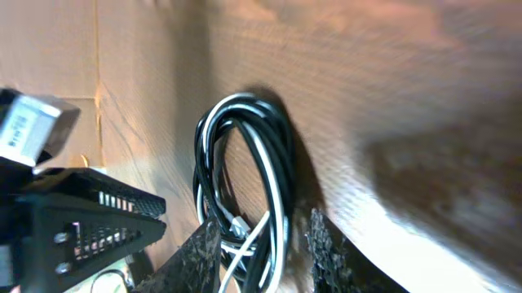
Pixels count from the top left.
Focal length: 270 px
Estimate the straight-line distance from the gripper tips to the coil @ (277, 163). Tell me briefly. The fingertips are 1.7 inches from the coil @ (277, 163).
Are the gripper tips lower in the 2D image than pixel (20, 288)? No.
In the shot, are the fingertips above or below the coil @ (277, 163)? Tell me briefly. The fingertips appear below the coil @ (277, 163) in the shot.
